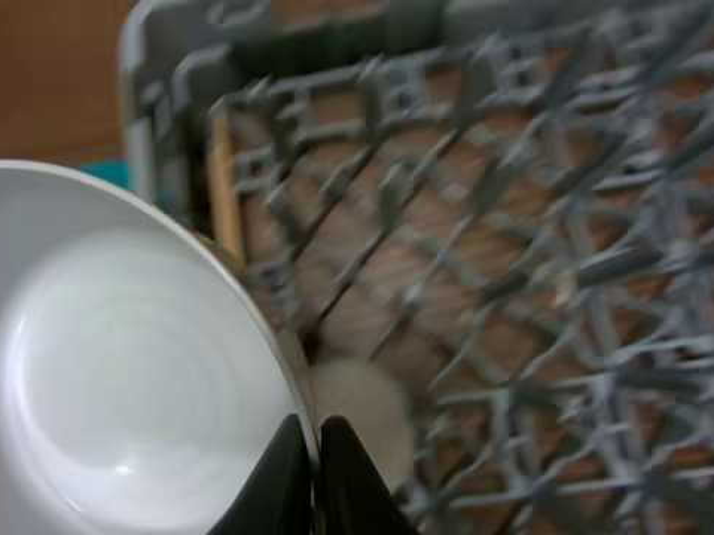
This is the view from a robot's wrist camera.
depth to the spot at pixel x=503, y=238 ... 287mm.
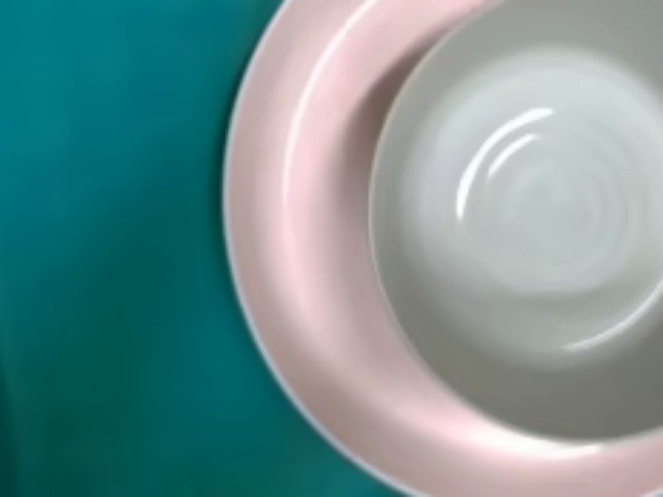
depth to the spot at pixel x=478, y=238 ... 274mm.
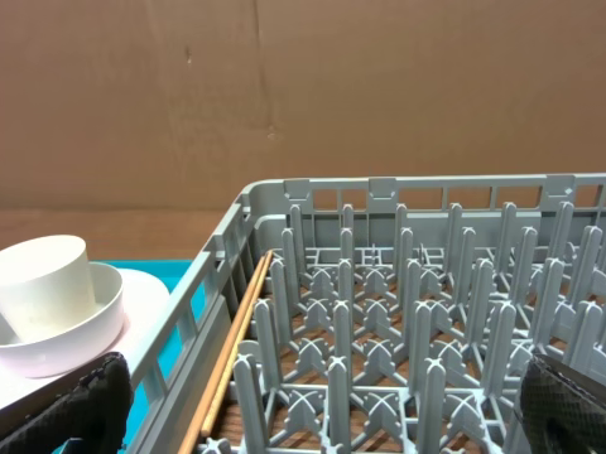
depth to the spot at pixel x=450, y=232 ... 426mm.
